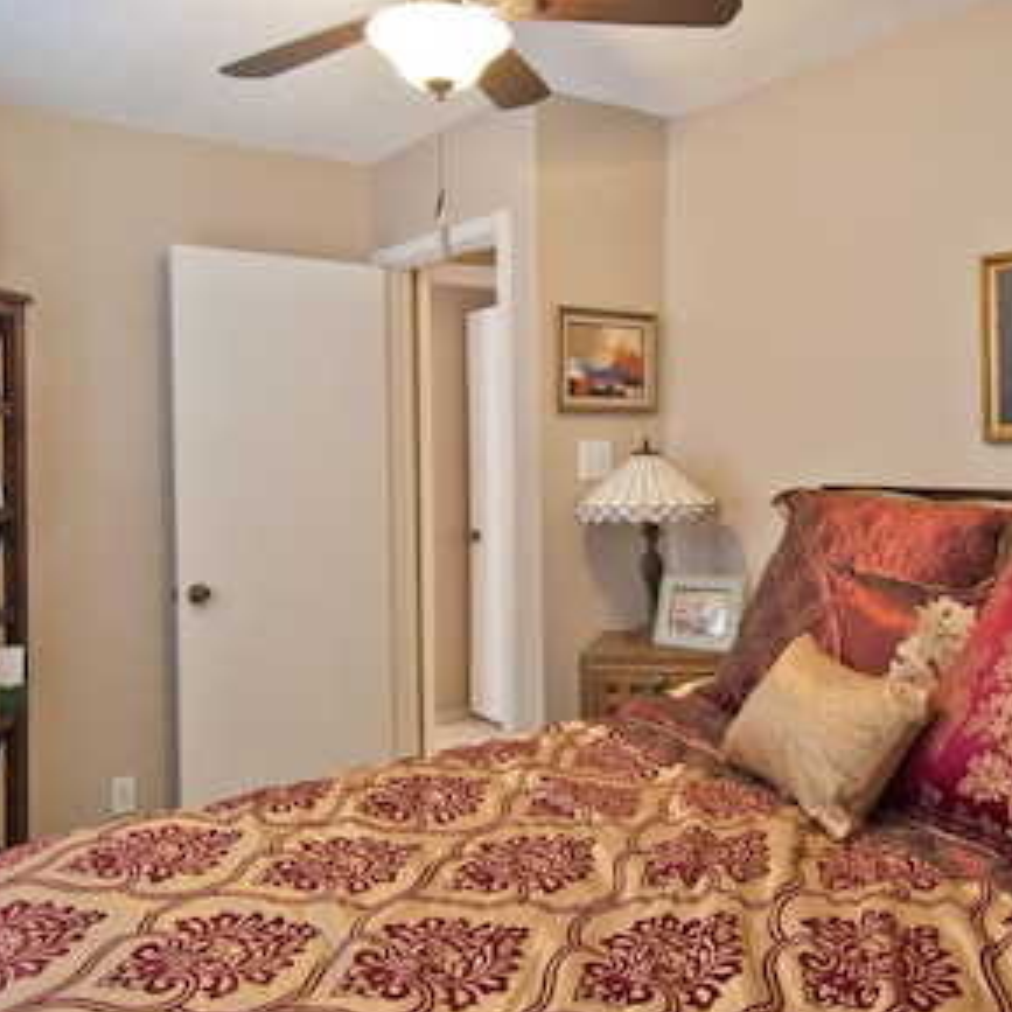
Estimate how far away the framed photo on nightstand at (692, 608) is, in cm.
288.7
